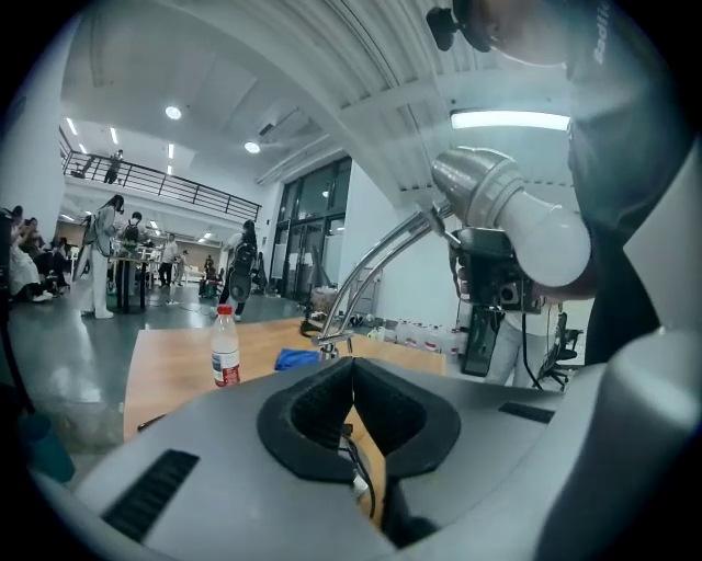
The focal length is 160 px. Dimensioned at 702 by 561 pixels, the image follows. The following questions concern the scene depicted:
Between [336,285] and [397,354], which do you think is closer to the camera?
[397,354]

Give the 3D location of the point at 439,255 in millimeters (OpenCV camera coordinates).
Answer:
(1486, -379, 2575)

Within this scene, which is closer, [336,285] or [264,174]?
[336,285]

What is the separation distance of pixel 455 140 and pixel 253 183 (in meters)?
6.31

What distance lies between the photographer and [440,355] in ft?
2.28

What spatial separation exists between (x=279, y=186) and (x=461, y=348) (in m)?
6.89

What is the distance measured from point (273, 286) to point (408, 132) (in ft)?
17.39

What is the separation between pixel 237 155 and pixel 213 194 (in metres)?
1.51

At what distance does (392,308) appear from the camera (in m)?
2.91

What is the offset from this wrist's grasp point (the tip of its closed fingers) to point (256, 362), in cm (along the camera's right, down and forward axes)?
(-33.1, 23.4, 37.5)

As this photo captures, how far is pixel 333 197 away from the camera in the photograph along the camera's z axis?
4.23m

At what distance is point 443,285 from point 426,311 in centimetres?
52.8

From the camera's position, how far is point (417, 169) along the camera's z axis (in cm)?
216.6

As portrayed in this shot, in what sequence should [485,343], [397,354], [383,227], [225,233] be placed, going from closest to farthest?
1. [397,354]
2. [485,343]
3. [383,227]
4. [225,233]

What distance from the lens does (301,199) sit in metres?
4.95

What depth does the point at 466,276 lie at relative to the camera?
190mm

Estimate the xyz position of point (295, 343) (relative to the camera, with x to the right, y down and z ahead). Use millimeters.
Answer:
(-253, 300, 709)

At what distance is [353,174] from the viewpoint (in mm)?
3536

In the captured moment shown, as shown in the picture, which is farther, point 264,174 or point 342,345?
point 264,174

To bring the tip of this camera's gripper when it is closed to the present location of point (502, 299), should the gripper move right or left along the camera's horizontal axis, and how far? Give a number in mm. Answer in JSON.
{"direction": "right", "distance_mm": 186}

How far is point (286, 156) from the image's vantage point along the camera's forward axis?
14.145ft

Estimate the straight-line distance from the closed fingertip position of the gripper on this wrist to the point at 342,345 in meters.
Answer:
0.71

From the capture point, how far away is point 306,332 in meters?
0.86

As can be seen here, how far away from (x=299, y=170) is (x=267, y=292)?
4.08 metres

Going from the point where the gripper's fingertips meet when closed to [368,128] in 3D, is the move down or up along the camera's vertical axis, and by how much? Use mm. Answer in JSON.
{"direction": "up", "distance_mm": 1784}

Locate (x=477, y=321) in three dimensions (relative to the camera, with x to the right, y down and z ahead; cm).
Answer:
(193.9, 66.4, 212.7)

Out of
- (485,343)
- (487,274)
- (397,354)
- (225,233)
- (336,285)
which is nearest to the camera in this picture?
(487,274)
